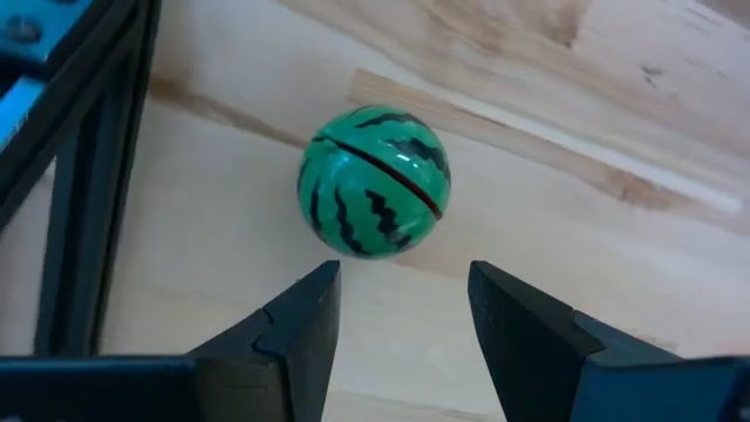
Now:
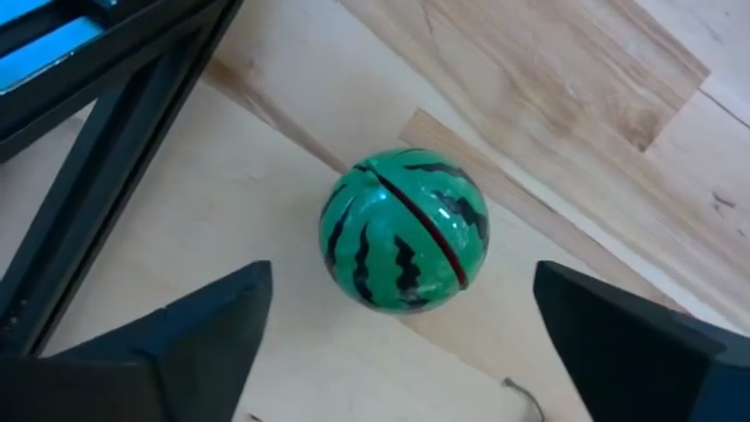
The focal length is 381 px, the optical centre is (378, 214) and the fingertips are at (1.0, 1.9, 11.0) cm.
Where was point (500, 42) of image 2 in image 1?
out of view
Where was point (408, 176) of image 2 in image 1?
[361, 134]
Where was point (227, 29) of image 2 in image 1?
[155, 45]
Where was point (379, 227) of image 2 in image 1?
[349, 187]
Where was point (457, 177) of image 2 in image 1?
[405, 121]
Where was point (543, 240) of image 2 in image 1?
[503, 155]
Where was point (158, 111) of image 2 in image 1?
[118, 144]
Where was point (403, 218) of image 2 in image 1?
[368, 172]
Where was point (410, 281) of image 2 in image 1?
[390, 224]
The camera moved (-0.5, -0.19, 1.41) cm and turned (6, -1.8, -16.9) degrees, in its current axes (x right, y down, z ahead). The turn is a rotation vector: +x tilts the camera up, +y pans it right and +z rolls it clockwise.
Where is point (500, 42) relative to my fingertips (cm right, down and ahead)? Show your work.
Same point in image 1: out of view, so can't triangulate
Depth by eye ≈ 16.0 cm
Right of the camera = (x - centre x) * depth / focal length = (500 - 378) * 16.0 / 381 = 5.1 cm
Down from the camera = (y - centre y) * depth / focal length = (42 - 214) * 16.0 / 381 = -7.2 cm
From the fingertips = (right, down, depth) - fingertips = (5.1, -7.2, 16.0) - (1.0, 1.9, 11.0) = (4.1, -9.1, 5.0) cm
Would closing now pinch that exact spot? no
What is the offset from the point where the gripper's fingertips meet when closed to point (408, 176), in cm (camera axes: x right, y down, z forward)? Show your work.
Same point in image 1: (361, 134)
Lens distortion: small
Without the rotation = (361, 134) rotated by (-6, 1.8, 16.9) degrees = (391, 175)
Parallax in x = 391 - 408 = -17 px
Pixels from centre = 391 - 378 = 13 px
Depth = (focal length * move right - pixels from centre * move ahead) / parallax = (381 * (-0.5) - 13 * 1.41) / (-17) = (-190.5 - 18.33) / (-17) = -208.83 / (-17) = 12.3 cm
Right of the camera = (x - centre x) * depth / focal length = (408 - 378) * 12.3 / 381 = 1.0 cm
Down from the camera = (y - centre y) * depth / focal length = (176 - 214) * 12.3 / 381 = -1.2 cm
From the fingertips = (right, down, depth) - fingertips = (1.0, -1.2, 12.3) - (1.0, 1.9, 11.0) = (0.0, -3.1, 1.3) cm
Would closing now pinch that exact spot? no
